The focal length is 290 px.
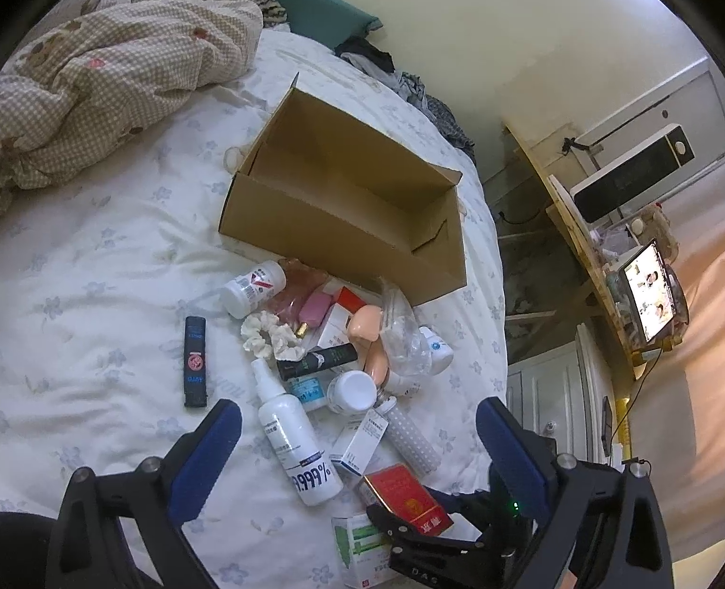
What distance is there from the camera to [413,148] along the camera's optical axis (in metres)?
0.661

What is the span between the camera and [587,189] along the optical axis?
0.626 meters

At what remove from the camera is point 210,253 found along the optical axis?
0.263 meters

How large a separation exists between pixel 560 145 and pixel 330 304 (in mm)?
1240

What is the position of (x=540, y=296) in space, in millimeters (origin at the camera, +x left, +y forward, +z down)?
(-845, 1206, -3)

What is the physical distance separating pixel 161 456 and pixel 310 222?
0.238 meters

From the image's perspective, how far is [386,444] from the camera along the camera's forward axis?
0.276 metres

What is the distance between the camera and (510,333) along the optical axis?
1.049 meters

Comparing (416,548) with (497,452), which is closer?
(497,452)

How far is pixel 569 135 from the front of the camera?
853mm

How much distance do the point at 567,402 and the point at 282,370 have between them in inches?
27.39

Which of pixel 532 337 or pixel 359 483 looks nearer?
pixel 359 483

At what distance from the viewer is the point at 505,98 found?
842 millimetres

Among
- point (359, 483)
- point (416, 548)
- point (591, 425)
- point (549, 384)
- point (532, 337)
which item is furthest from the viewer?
point (532, 337)

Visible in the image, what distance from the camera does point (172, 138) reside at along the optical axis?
283 mm

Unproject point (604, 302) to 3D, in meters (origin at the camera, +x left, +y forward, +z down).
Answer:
(-0.527, 0.475, 0.007)

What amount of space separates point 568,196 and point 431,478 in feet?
2.777

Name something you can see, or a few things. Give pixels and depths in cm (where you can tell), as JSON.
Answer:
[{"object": "white spray bottle", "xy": [294, 450], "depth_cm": 19.7}, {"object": "open brown cardboard box", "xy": [353, 196], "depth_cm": 41.9}, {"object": "white flowered bed sheet", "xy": [88, 277]}]
